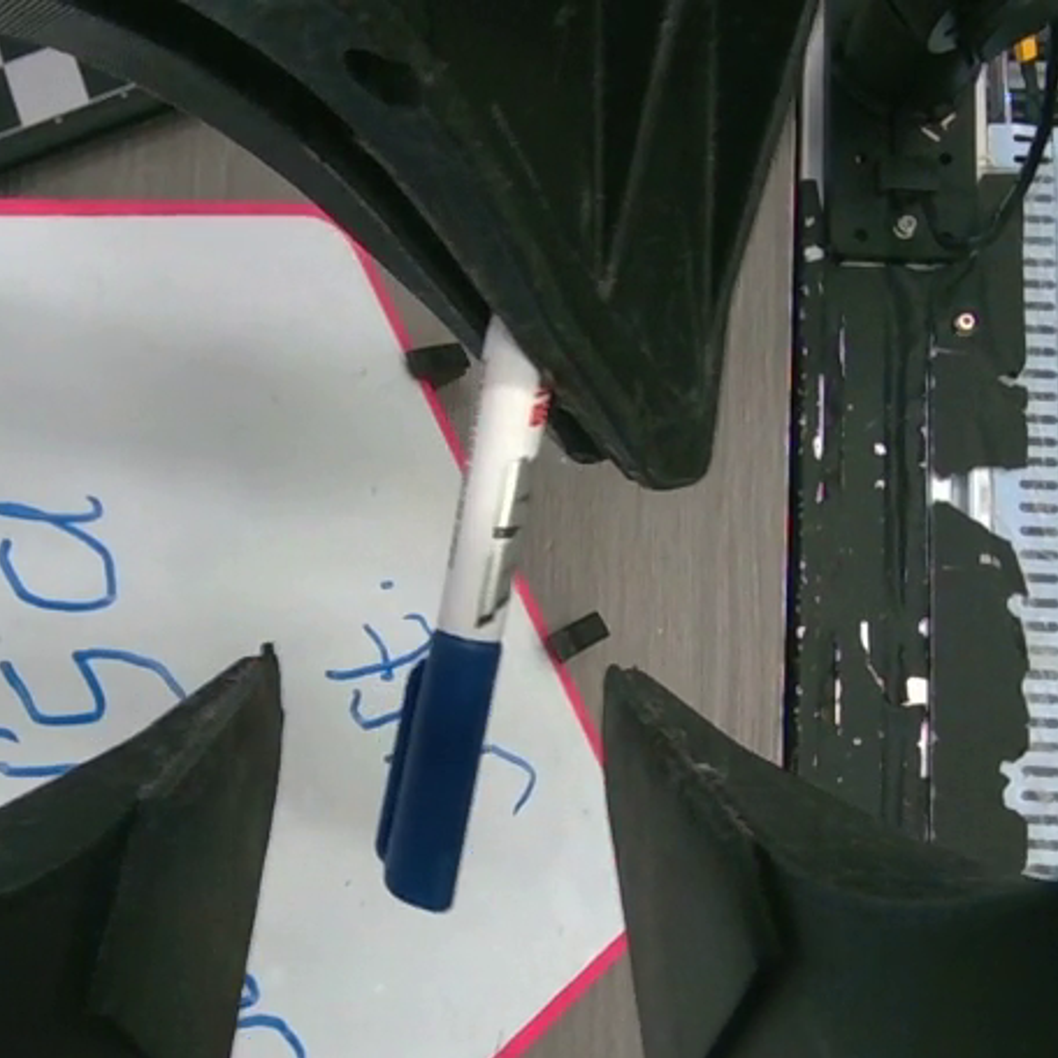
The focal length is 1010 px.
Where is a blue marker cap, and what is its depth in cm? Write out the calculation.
Location: (451, 683)
Opposite edges: (407, 901), (460, 640)
Span in pixels = sqrt((460 - 407)**2 + (901 - 640)**2) = 266 px
Real span ~ 4.0 cm
Depth = focal length * real span / span in pixels = 1010 * 4.0 / 266 = 15.2 cm
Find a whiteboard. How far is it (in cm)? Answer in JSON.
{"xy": [61, 430], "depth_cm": 33.3}
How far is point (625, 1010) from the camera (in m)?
0.454
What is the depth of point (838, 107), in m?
0.489
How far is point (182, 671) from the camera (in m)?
0.326
